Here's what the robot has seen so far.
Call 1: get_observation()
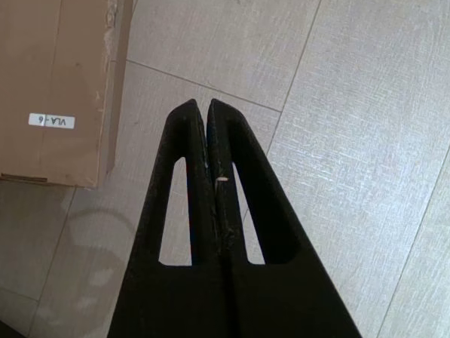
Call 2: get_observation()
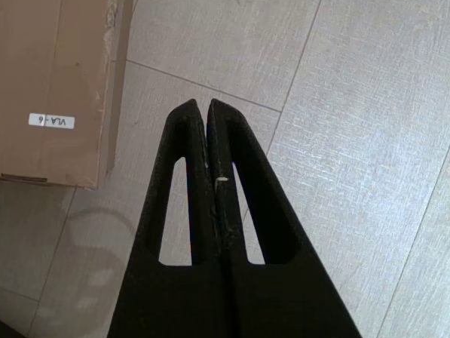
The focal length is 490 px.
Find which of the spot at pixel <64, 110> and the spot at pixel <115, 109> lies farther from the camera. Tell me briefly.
The spot at pixel <115, 109>, I'd say.
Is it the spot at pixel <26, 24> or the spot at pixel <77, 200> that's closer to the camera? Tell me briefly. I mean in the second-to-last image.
The spot at pixel <26, 24> is nearer the lens.
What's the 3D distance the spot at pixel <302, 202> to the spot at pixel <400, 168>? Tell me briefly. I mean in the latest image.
Approximately 13.7 centimetres.
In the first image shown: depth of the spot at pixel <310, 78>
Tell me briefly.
Its depth is about 64.6 centimetres.
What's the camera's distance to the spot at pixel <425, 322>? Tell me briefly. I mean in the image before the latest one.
71.6 centimetres or so.
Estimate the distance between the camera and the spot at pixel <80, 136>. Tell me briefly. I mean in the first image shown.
About 44.0 centimetres.
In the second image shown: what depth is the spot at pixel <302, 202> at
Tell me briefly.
Roughly 67.1 centimetres from the viewpoint.
